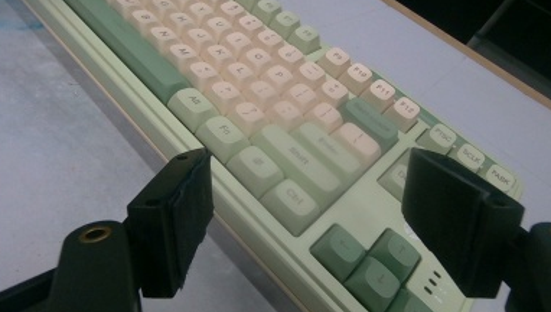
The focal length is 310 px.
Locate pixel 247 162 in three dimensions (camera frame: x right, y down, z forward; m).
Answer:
(-0.013, 0.003, 0.143)

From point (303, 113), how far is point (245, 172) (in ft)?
0.186

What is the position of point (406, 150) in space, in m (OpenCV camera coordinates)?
(0.076, -0.003, 0.180)

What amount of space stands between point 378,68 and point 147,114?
22.1 centimetres

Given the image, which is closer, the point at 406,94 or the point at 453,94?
the point at 406,94

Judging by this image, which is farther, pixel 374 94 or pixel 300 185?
pixel 374 94

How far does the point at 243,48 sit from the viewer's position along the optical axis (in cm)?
19.8

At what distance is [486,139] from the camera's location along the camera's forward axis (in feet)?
0.889

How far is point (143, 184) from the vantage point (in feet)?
0.507

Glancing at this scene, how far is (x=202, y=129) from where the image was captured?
153 mm

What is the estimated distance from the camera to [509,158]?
26.1 centimetres

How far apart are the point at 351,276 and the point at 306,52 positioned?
0.151 metres

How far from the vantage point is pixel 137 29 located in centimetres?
18.9

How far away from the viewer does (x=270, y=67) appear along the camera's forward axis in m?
0.196

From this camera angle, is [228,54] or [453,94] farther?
[453,94]

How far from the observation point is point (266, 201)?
0.457 feet

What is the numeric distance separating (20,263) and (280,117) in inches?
4.96

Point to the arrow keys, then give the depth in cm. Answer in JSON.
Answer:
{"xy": [375, 265], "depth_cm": 12.7}
